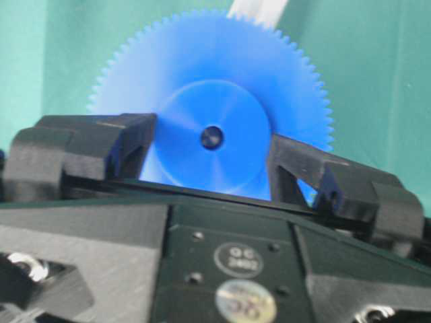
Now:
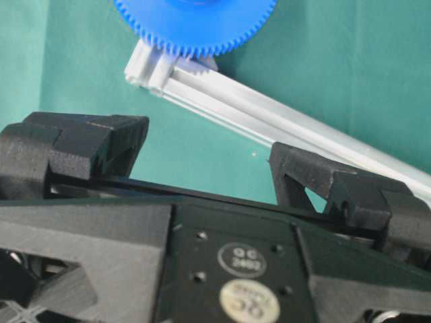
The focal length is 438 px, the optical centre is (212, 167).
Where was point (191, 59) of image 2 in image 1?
hidden
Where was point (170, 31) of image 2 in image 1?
hidden
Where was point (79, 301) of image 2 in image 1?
moved
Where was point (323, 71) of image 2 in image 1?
hidden
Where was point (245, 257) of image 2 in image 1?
moved
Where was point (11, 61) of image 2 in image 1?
hidden
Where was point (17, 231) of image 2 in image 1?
moved
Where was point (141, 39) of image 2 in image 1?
hidden
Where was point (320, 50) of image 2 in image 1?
hidden
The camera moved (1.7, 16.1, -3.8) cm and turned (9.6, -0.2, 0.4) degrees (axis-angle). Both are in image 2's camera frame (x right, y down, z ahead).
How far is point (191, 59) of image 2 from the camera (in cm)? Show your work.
In image 1: hidden, so can't triangulate
Estimated depth ~ 29.7 cm
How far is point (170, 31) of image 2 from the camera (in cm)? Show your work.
In image 1: hidden, so can't triangulate
Estimated depth ~ 28.1 cm
